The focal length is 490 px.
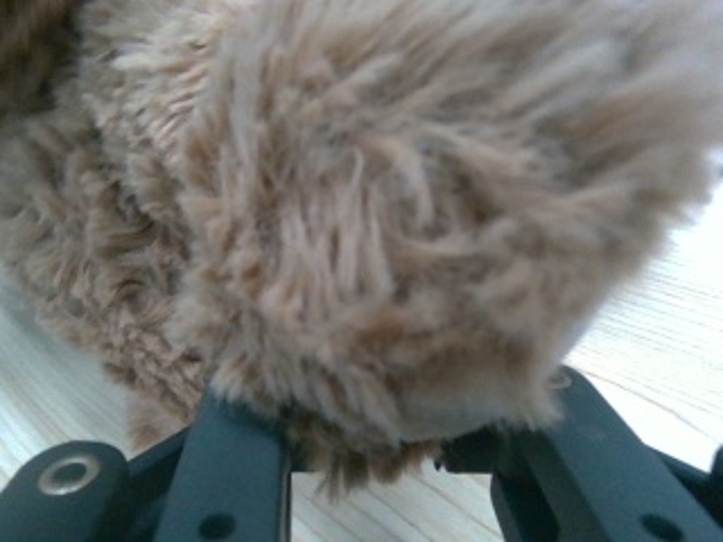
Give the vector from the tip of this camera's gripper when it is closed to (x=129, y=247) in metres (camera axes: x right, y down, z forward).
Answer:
(-0.047, -0.013, -0.018)

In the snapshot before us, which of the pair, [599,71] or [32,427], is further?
[32,427]

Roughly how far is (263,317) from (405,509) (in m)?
0.091

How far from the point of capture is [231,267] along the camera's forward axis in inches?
2.56

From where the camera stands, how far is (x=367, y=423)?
0.064 m

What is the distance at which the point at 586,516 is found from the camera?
5.3 cm

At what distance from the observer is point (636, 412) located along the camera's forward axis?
0.439 feet

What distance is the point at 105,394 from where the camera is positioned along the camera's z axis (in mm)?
184

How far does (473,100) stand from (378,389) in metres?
0.036

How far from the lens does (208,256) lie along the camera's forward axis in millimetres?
67

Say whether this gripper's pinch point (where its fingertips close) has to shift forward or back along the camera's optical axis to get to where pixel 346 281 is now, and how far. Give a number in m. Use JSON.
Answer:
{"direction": "back", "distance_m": 0.053}

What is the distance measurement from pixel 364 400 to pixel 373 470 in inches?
0.58

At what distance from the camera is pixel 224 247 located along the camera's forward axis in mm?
65

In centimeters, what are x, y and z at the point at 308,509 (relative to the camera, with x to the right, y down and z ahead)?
(-1.5, 6.6, 13.5)

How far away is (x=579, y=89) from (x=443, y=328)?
30mm

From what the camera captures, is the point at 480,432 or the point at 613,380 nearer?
the point at 480,432

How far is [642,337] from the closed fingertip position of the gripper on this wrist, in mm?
88

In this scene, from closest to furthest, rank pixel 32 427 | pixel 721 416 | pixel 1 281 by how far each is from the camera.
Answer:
pixel 721 416 < pixel 32 427 < pixel 1 281

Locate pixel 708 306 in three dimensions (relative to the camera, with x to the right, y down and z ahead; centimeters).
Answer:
(10.0, 1.0, 14.9)

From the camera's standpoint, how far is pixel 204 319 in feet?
0.224

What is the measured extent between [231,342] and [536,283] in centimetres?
4.0

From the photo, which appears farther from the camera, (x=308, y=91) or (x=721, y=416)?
(x=721, y=416)

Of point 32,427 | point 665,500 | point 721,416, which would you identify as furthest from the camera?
point 32,427

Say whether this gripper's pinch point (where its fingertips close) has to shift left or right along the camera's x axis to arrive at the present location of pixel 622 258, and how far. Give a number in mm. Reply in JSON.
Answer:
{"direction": "right", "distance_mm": 28}

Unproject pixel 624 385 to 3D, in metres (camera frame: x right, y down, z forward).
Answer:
(0.072, 0.031, 0.139)

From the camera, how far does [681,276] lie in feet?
0.517
